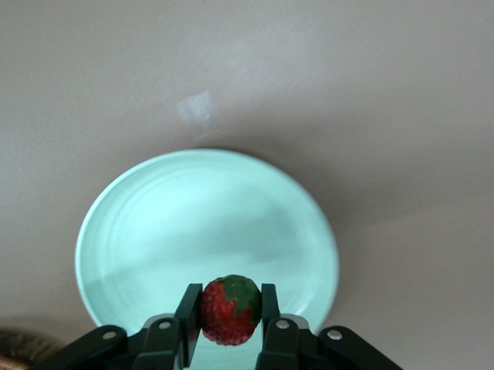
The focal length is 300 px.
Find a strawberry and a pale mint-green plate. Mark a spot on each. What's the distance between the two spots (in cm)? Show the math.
Strawberry: at (228, 308), depth ~ 13.7 cm
Pale mint-green plate: at (162, 223), depth ~ 23.6 cm
Difference across the image ~ 6.5 cm
Depth difference = 23.6 - 13.7 = 9.9 cm
Total distance = sqrt(difference across the image**2 + depth difference**2) = sqrt(6.5**2 + 9.9**2) = 11.8 cm
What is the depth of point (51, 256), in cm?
25.2
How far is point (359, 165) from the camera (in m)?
0.231
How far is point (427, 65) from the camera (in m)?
0.212
